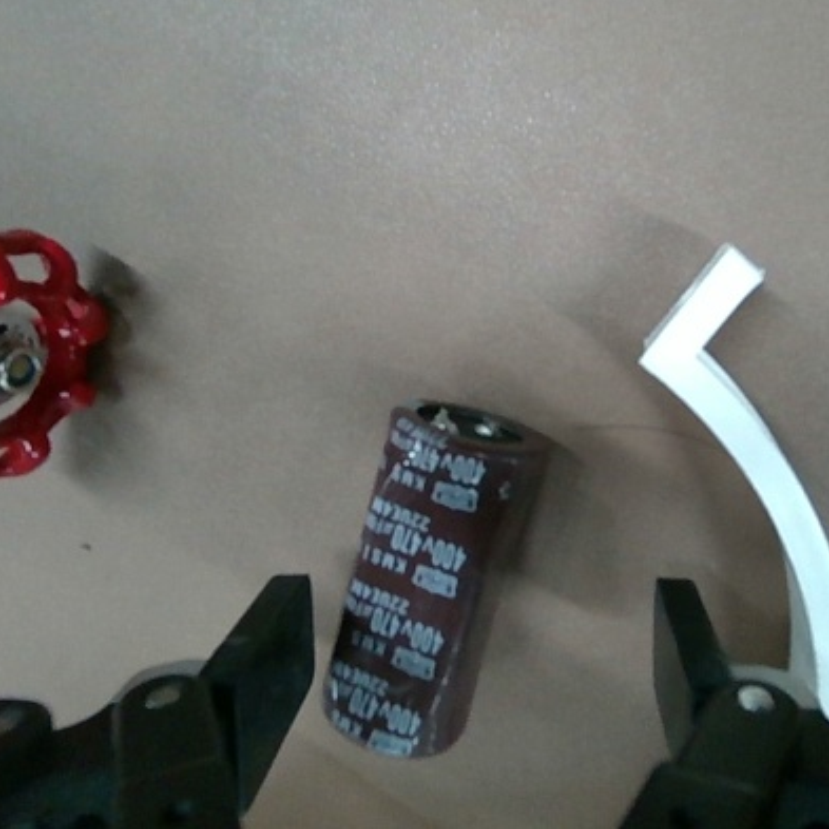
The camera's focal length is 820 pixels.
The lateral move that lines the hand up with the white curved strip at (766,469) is 5.2cm right.
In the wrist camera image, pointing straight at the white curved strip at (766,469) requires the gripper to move up.
